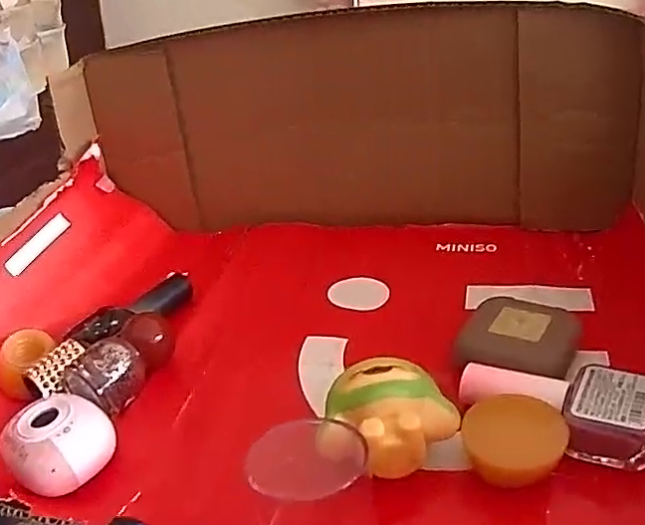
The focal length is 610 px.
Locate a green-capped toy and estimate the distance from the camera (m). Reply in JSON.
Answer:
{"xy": [388, 413], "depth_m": 0.190}

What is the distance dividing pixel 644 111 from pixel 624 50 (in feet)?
0.117

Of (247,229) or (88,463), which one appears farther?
(247,229)

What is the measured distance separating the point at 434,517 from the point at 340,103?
0.806 ft

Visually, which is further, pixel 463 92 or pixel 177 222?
pixel 177 222

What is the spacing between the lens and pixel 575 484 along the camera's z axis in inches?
7.38

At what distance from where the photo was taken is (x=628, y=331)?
255 mm

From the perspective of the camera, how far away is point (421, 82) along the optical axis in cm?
33.5

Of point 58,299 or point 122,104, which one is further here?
point 122,104

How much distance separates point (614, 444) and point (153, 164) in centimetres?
33.5

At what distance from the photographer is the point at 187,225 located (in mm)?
421

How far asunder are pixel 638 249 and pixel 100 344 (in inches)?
10.75

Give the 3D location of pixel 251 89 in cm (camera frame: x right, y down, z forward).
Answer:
(-4.5, -10.7, 36.4)

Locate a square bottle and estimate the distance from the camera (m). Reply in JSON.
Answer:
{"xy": [612, 418], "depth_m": 0.186}

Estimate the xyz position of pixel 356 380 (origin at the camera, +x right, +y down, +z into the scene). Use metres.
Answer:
(0.011, 0.040, 0.203)

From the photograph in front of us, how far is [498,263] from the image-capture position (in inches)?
12.99

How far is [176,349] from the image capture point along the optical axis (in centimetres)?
29.2

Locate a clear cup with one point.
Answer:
(314,488)

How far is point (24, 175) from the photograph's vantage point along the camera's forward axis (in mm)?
1255

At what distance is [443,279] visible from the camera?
0.325m
